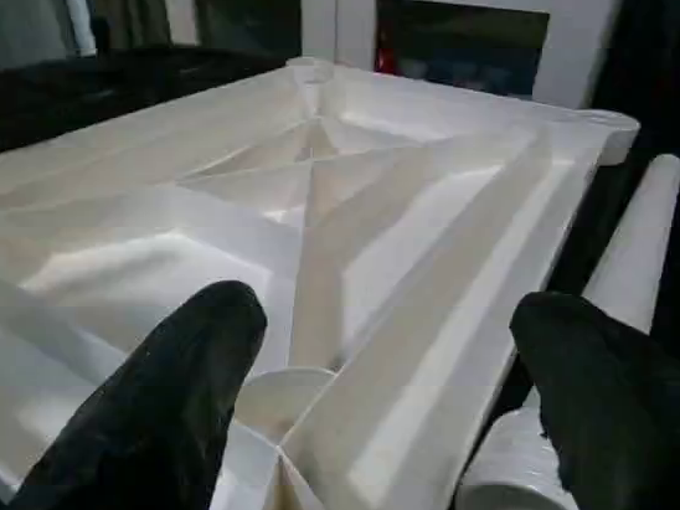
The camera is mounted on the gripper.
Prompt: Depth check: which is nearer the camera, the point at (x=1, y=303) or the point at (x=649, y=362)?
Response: the point at (x=649, y=362)

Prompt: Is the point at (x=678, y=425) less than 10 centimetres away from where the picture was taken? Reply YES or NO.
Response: YES

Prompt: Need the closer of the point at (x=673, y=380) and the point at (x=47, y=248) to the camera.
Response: the point at (x=673, y=380)

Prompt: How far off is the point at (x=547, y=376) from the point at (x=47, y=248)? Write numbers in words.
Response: thirty centimetres

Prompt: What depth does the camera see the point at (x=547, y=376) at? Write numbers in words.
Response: nine centimetres

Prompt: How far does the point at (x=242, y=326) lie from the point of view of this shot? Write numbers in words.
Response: nine centimetres

